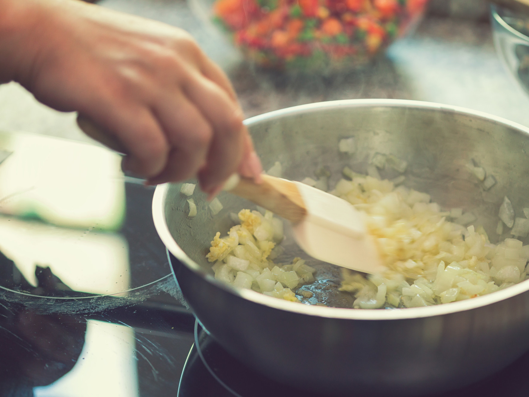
which of the spatula handle at pixel [238, 186] and the diced onion pile at pixel [402, 246] does the camera see from farther away
the diced onion pile

If I'm looking through this camera, how far away is the wooden spatula at pixel [302, 209]?
17.5 inches

